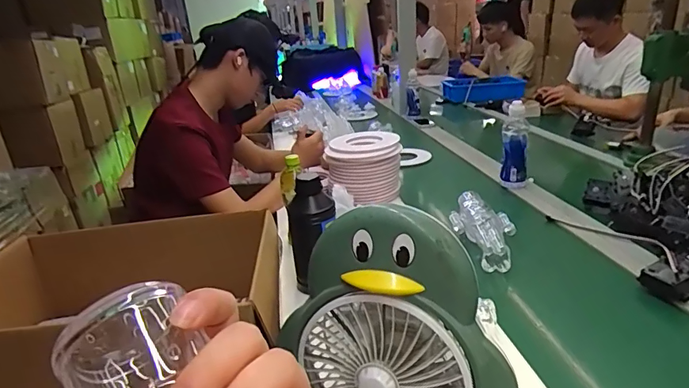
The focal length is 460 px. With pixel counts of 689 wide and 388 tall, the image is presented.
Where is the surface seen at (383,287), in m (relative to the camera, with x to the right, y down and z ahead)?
(0.037, 0.089, 0.435)

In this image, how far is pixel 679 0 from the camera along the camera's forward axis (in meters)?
1.19

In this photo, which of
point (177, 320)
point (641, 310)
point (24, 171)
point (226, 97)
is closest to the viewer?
point (177, 320)

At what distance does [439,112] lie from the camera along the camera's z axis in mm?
2603

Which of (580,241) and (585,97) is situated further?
(585,97)

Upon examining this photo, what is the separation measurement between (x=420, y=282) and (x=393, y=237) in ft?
0.16

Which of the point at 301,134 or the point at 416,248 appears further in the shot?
the point at 301,134

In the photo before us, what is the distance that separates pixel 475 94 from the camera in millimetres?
2414

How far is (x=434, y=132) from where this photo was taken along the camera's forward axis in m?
2.00

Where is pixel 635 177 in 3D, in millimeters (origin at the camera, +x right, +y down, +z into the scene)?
(648, -36, 1016)

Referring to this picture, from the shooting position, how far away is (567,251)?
3.066 feet

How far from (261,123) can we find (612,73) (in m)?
1.54

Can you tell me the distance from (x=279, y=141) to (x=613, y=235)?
1516 mm

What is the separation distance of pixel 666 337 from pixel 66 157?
2.69 metres

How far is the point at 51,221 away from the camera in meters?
2.25

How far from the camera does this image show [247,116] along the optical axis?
6.599 ft

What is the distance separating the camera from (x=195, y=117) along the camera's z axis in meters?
1.13

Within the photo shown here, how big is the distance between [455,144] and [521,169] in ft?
2.22

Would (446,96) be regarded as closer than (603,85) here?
No

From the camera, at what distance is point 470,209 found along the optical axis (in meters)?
1.03

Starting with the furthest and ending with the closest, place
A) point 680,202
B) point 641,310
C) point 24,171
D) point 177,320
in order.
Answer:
point 24,171, point 680,202, point 641,310, point 177,320

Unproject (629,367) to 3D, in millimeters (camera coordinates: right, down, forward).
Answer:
(491, 299, 785)

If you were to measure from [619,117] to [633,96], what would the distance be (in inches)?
3.94
